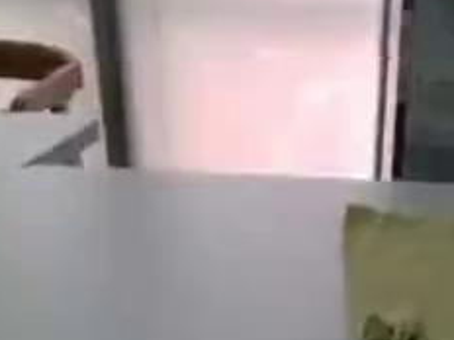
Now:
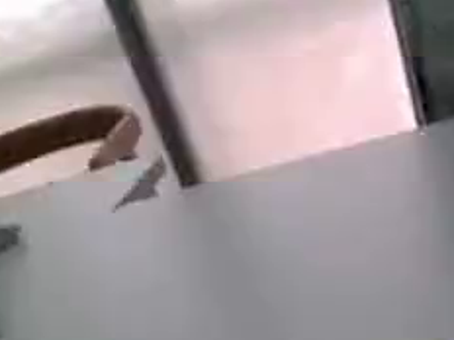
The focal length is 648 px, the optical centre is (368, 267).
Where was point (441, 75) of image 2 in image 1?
[419, 132]
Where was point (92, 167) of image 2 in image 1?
[13, 108]
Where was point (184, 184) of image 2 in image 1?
[113, 162]
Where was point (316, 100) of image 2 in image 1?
[276, 114]
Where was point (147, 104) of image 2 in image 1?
[96, 62]
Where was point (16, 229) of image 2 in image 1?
out of view
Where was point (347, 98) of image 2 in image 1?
[308, 122]
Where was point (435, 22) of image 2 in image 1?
[420, 76]
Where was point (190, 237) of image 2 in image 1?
[108, 229]
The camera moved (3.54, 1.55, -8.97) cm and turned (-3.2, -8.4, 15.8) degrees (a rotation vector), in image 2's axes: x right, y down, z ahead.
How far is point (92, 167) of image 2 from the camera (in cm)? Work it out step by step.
In image 1: (13, 108)
Lens distortion: small
Without the rotation = (13, 108) rotated by (3.2, 8.4, -15.8) degrees = (92, 167)
Disparity in x = 92 - 92 = 0 px, too small to triangulate
Depth by eye ~ 135.8 cm
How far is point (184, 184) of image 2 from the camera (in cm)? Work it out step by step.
In image 1: (113, 162)
Lens distortion: small
Without the rotation = (113, 162) rotated by (3.2, 8.4, -15.8) degrees = (192, 189)
Disparity in x = 192 - 184 = 8 px, too small to triangulate
Depth by eye ~ 186.6 cm
